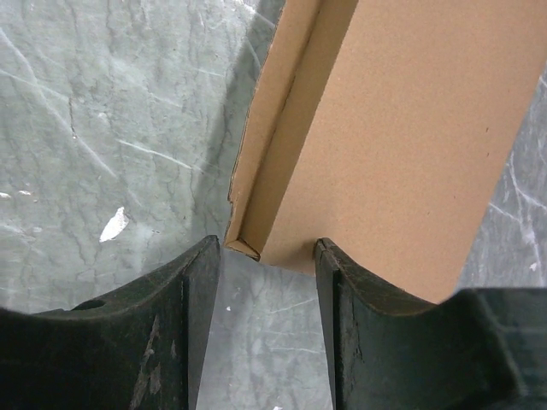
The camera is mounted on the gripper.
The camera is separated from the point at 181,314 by 0.092 m.
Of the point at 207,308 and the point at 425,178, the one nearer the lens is the point at 207,308.
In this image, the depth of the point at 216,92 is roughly 0.150 m.
